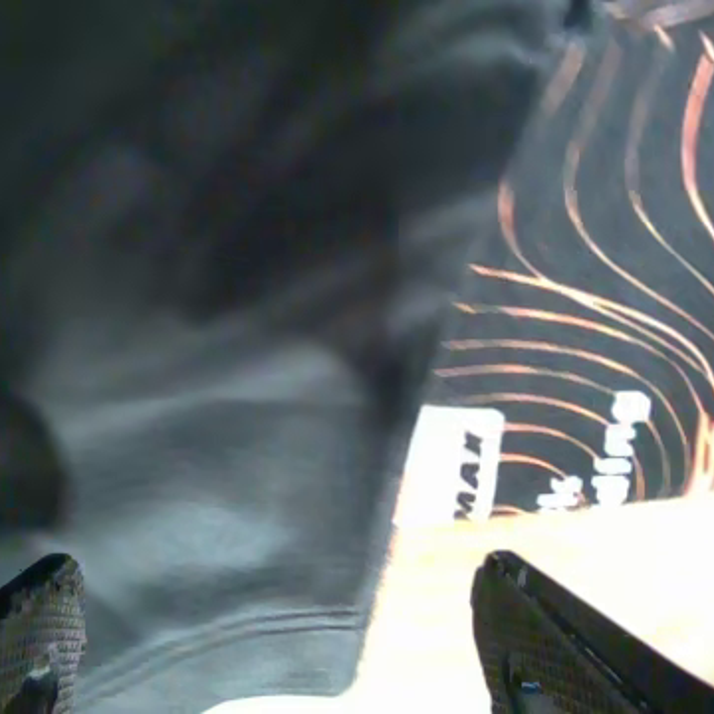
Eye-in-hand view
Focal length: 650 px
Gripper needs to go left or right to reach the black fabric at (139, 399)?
left
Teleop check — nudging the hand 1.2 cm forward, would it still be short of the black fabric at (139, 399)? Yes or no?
yes
